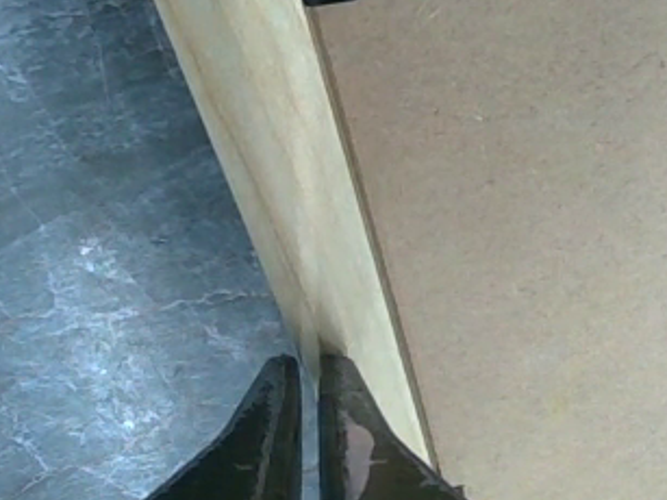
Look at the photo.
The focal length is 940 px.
Q: Camera-to-point column 513, row 38 range, in centimeters? Roughly is fine.
A: 13 cm.
Q: Camera-to-point column 279, row 438 range, in centimeters? Roughly is fine.
A: 11 cm.
Q: Camera-to-point column 51, row 168 range, in centimeters? Roughly is fine.
A: 13 cm.
Q: Camera-to-point column 253, row 114 range, in centimeters? Roughly is fine.
A: 12 cm.
